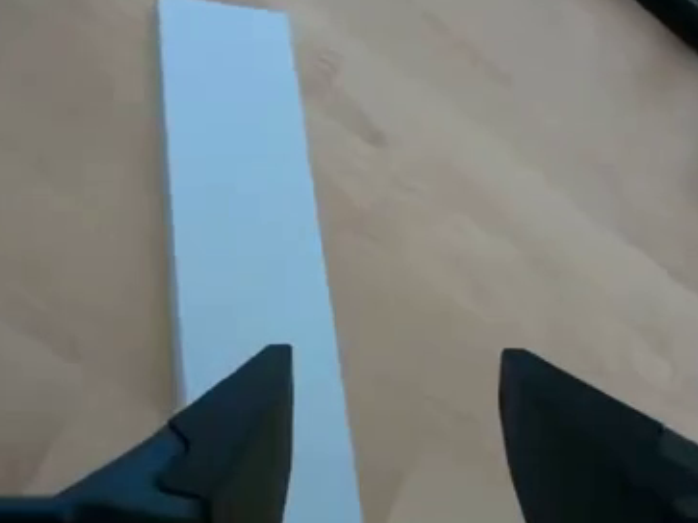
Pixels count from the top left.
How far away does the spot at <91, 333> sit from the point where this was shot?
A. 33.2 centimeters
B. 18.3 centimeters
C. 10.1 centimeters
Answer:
B
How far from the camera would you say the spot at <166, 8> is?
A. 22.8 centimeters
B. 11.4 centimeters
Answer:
A
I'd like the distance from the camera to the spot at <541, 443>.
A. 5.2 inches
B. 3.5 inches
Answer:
B
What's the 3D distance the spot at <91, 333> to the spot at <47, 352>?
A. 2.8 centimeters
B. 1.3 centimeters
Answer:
B
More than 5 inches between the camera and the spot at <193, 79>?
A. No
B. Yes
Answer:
B
